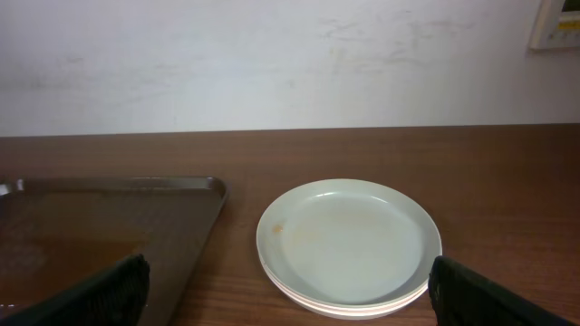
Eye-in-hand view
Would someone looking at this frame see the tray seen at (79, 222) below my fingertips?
No.
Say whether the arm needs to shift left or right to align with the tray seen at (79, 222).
Left.
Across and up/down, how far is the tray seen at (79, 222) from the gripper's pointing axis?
Left by 29.0 cm and down by 17.3 cm.
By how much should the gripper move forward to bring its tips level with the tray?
25.8 cm.
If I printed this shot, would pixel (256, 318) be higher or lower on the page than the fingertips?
Lower.
